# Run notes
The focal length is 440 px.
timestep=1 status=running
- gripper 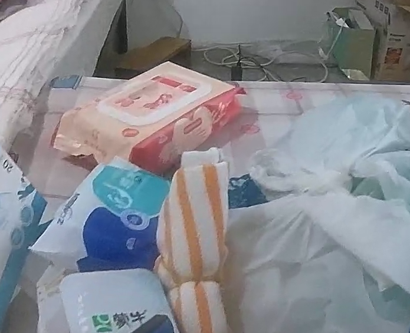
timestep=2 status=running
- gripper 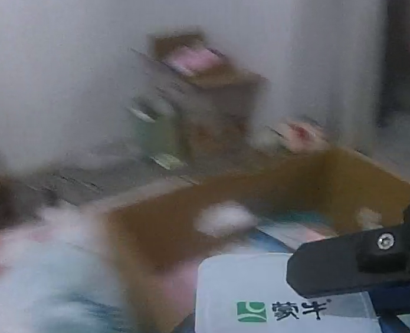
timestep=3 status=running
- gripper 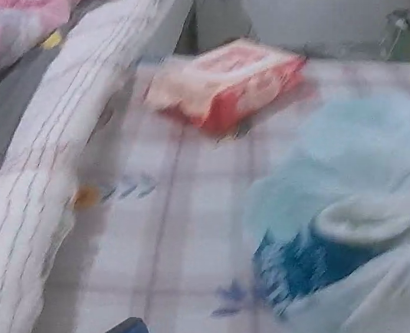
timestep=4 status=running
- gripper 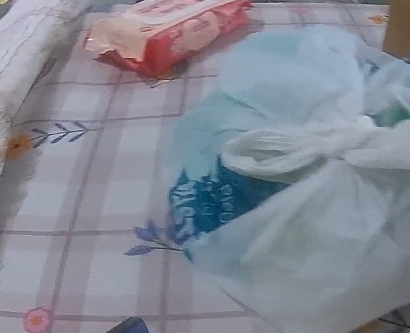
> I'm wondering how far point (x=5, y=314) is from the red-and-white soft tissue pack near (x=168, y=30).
33.9 centimetres.
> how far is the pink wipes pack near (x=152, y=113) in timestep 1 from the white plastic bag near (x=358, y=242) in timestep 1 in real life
25.4 centimetres.
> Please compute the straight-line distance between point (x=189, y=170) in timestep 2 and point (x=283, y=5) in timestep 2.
73.5 centimetres.
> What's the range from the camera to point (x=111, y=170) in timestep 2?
181.4 centimetres.
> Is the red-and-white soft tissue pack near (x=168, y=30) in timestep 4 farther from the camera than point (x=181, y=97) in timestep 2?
No.
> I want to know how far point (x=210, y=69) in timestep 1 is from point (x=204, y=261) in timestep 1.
150.1 centimetres.
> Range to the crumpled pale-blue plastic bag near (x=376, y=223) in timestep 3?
26.1 centimetres.
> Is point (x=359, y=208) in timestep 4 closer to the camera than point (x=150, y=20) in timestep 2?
Yes.
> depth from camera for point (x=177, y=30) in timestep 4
48.6 centimetres.
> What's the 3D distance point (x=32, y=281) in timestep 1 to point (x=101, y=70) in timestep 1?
107.5 centimetres.
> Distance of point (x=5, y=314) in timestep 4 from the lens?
27.4 centimetres.
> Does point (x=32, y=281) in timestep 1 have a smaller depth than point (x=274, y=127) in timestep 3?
Yes.
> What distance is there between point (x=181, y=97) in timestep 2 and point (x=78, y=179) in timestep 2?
53.8 centimetres.
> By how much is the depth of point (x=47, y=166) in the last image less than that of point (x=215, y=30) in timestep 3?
161.0 centimetres.
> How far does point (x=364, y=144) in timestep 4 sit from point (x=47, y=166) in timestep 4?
28.0 centimetres.
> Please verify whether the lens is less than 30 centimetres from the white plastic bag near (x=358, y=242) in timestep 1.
Yes.
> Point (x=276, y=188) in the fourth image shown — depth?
27.0 centimetres.
